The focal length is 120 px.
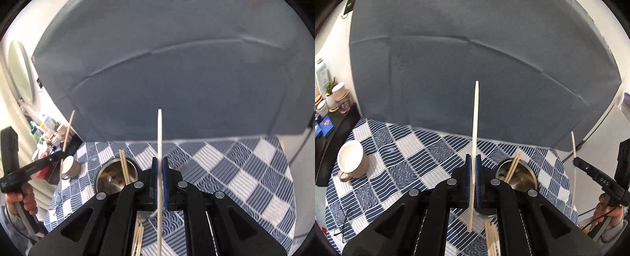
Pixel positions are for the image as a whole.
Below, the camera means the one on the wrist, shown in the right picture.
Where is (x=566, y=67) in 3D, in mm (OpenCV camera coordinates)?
(281, -180, 242)

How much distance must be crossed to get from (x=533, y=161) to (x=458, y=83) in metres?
0.437

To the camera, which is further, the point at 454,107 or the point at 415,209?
the point at 454,107

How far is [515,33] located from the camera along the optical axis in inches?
7.74

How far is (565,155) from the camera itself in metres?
0.602

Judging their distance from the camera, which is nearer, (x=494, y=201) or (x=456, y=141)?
(x=494, y=201)

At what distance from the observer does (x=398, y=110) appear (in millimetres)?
342

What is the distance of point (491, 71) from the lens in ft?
0.885

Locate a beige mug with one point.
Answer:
(352, 159)

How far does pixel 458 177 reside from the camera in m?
0.081

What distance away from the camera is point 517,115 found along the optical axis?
38.2cm

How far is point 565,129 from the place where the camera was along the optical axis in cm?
44.8

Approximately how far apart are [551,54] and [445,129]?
410mm

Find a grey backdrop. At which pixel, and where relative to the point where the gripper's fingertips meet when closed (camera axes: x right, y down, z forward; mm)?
[472,69], offset (2, -177, 135)

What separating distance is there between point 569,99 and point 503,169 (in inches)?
14.09

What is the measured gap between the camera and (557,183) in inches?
16.52

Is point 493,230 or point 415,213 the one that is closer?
point 415,213

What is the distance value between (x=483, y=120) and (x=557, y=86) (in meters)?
0.275

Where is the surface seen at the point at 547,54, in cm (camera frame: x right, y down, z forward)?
(19.6, -19.2, 22.5)
